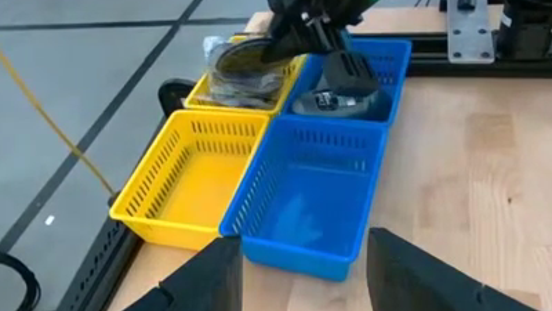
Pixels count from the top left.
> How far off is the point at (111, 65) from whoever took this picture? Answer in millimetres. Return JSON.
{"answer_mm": 2397}
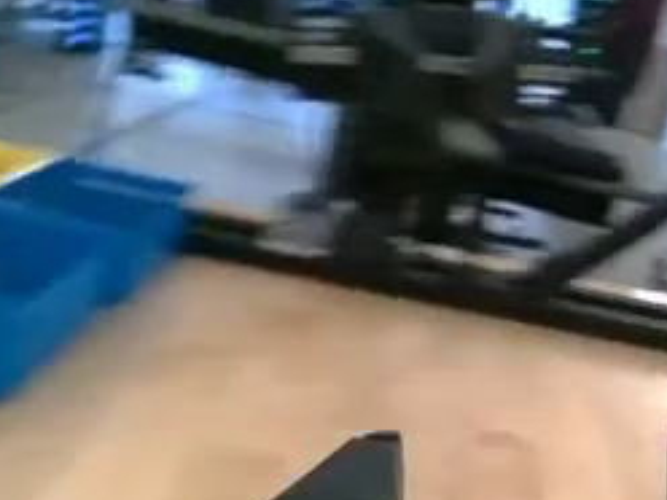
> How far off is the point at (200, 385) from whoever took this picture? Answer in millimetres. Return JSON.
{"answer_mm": 513}
